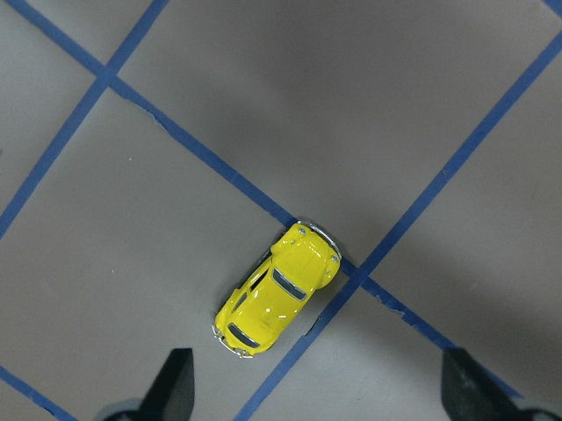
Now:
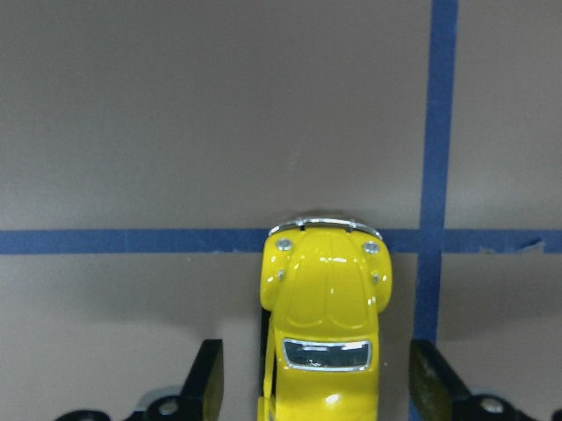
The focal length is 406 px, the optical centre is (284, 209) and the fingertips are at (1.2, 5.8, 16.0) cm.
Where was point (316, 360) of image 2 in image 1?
[283, 285]
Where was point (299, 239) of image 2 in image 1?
[309, 233]
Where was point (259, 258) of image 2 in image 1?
[284, 228]
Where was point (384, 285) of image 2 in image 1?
[327, 278]
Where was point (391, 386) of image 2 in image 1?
[301, 317]
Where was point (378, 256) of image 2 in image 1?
[335, 264]
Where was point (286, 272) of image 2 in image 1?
[294, 243]
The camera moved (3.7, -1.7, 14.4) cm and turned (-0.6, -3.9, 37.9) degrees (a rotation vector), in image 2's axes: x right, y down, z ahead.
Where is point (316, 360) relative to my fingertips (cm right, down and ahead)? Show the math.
In image 1: (283, 285)
Lens distortion: small
Corrected for the turn = (283, 285) rotated by (0.6, 3.9, -37.9) degrees = (354, 257)
Parallax in y = 257 − 360 = -103 px
Pixels from centre = 257 − 209 = 48 px
Depth = (focal length × move down − pixels from centre × move ahead) / parallax = (406 × (-1.7) − 48 × 14.4) / (-103) = (-690.2 − 691.2) / (-103) = -1381.4 / (-103) = 13.4 cm
Right of the camera = (x − centre x) × depth / focal length = (316 − 284) × 13.4 / 406 = 1.1 cm
Down from the camera = (y − centre y) × depth / focal length = (360 − 209) × 13.4 / 406 = 5.0 cm
Offset = (right, down, depth) − fingertips = (1.1, 5.0, 13.4) − (1.2, 5.8, 16.0) = (-0.1, -0.8, -2.6) cm
Between the fingers? maybe
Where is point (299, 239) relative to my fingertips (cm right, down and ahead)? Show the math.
In image 1: (309, 233)
Lens distortion: small
Corrected for the turn = (309, 233) rotated by (0.6, 3.9, -37.9) degrees = (343, 200)
Parallax in x = 343 − 299 = 44 px
Pixels from centre = 343 − 284 = 59 px
Depth = (focal length × move right − pixels from centre × move ahead) / parallax = (406 × 3.7 − 59 × 14.4) / 44 = (1502.2 − 849.6) / 44 = 652.6 / 44 = 14.8 cm
Right of the camera = (x − centre x) × depth / focal length = (299 − 284) × 14.8 / 406 = 0.5 cm
Down from the camera = (y − centre y) × depth / focal length = (239 − 209) × 14.8 / 406 = 1.1 cm
Offset = (right, down, depth) − fingertips = (0.5, 1.1, 14.8) − (1.2, 5.8, 16.0) = (-0.7, -4.7, -1.2) cm
Between the fingers? no
